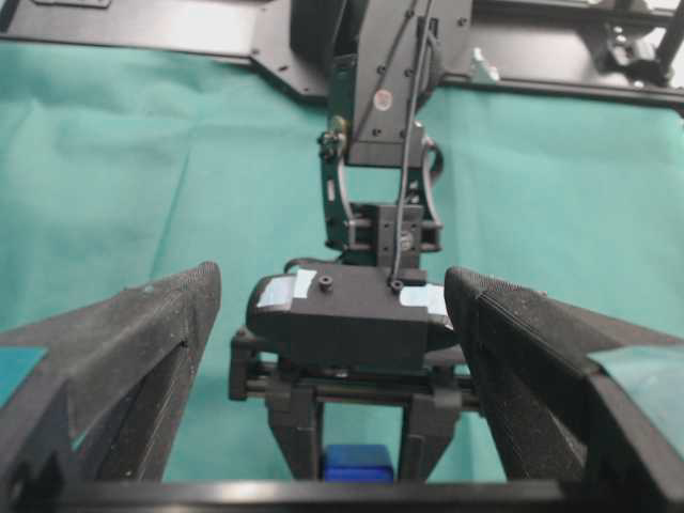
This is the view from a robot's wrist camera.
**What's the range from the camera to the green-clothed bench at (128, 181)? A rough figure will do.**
23 inches.

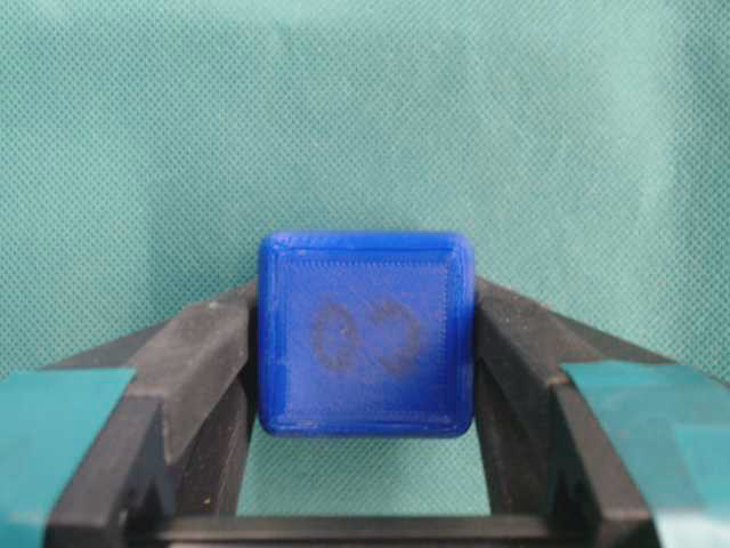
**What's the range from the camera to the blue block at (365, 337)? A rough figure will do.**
5 inches.

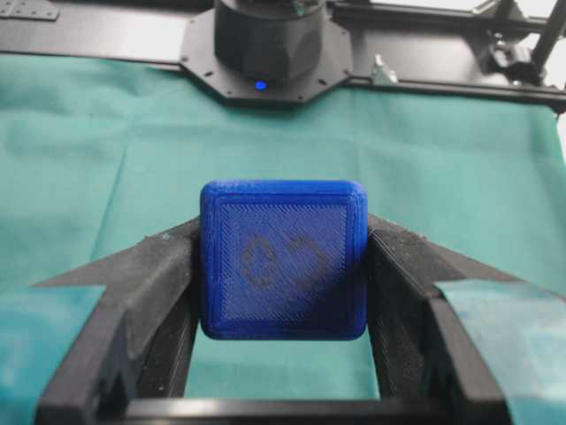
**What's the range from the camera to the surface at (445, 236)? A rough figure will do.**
21 inches.

